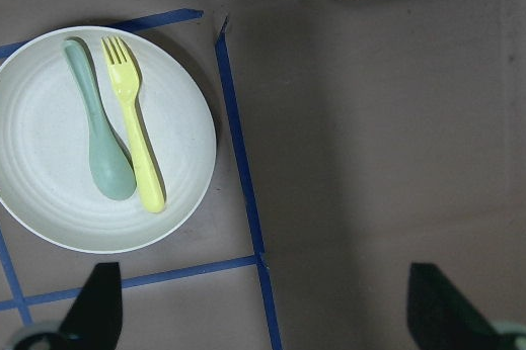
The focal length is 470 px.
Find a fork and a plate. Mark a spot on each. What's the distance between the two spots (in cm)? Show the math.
Fork: pixel (124, 76), depth ≈ 39.6 cm
Plate: pixel (31, 129), depth ≈ 41.9 cm
Offset in the image plane ≈ 9.8 cm
Depth offset = 41.9 - 39.6 = 2.3 cm
Total distance = √(offset in the image plane² + depth offset²) = √(9.8² + 2.3²) = 10.1 cm
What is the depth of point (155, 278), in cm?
46.5
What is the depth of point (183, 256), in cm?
46.0
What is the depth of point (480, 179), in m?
0.44
